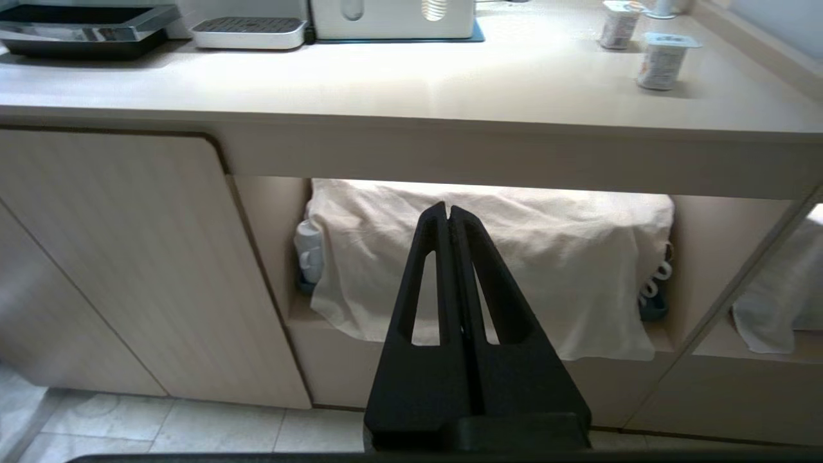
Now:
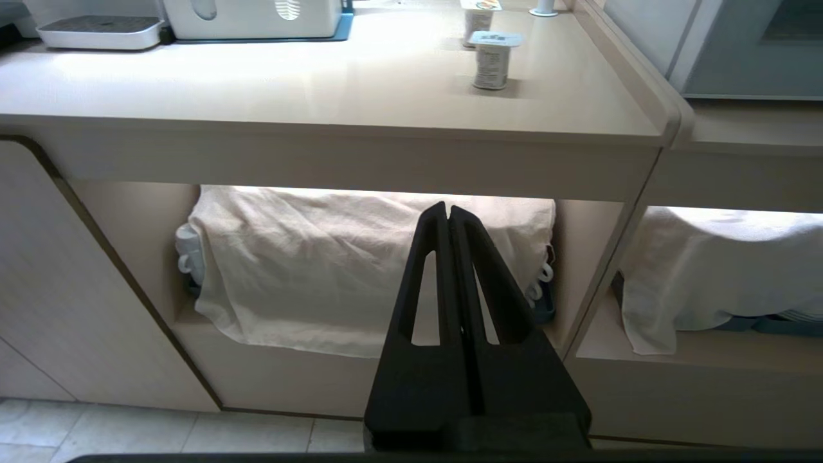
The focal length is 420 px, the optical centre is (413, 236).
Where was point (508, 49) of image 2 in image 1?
[685, 50]
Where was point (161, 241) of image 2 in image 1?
[283, 238]
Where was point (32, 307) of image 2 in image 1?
[157, 302]
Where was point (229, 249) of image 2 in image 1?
[350, 246]
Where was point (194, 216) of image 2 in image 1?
[314, 213]
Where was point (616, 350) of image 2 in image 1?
[730, 348]
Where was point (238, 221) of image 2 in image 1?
[356, 218]
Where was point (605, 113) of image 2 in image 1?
[789, 113]
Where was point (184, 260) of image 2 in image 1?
[306, 257]
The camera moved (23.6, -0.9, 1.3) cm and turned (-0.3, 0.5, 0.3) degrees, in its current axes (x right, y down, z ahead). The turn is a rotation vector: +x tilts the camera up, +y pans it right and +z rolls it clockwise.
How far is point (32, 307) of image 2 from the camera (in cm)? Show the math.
Same point in image 1: (157, 302)
Lens distortion: small
Without the rotation = (157, 302) rotated by (0.3, -0.5, -0.3) degrees = (153, 301)
Shift in x = 153 - 32 = 121 px
Pixels from centre = 153 - 413 = -260 px
Depth = (focal length * move right - pixels from centre * move ahead) / shift = (420 * 23.6 - (-260) * 1.3) / 121 = (9912 - (-338)) / 121 = 10250 / 121 = 84.7 cm
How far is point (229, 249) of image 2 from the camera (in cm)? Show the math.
Same point in image 1: (350, 246)
Lens distortion: small
Without the rotation = (350, 246) rotated by (0.3, -0.5, -0.3) degrees = (346, 244)
Shift in x = 346 - 229 = 117 px
Pixels from centre = 346 - 413 = -67 px
Depth = (focal length * move right - pixels from centre * move ahead) / shift = (420 * 23.6 - (-67) * 1.3) / 117 = (9912 - (-87.1)) / 117 = 9999.1 / 117 = 85.5 cm
